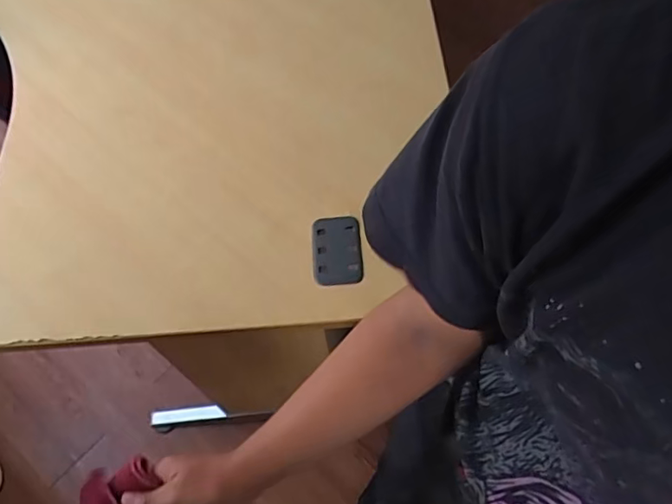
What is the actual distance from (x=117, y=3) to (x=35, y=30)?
0.169 meters

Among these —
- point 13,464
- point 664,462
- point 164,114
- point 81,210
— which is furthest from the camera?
point 13,464

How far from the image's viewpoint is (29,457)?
4.731 ft

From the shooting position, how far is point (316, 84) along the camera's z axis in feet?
3.497

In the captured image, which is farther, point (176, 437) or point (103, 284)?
point (176, 437)

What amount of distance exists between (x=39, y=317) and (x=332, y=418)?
1.609 ft

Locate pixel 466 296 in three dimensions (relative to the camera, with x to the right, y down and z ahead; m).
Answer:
(0.082, 0.028, 0.346)

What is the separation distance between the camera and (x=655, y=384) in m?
0.220

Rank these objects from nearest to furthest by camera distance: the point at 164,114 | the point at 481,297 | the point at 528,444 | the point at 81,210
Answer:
the point at 481,297 < the point at 528,444 < the point at 81,210 < the point at 164,114

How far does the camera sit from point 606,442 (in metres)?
0.258

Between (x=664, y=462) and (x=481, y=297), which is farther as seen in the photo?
(x=481, y=297)

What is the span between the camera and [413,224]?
14.00 inches

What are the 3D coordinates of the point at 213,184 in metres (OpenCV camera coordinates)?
(-0.199, -0.109, 0.889)

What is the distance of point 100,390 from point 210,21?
1.047 meters

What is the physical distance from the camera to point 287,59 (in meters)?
1.065

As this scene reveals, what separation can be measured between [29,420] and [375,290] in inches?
47.41

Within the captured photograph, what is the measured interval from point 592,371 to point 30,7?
4.035 feet

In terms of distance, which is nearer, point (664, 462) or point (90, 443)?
point (664, 462)

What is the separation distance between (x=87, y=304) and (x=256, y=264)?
23.9 centimetres

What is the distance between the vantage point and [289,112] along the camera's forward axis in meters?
1.040

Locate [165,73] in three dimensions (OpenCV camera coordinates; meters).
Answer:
(-0.327, -0.343, 1.051)

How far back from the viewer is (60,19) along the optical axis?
1.082 meters

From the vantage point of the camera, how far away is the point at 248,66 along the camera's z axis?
104.8 cm
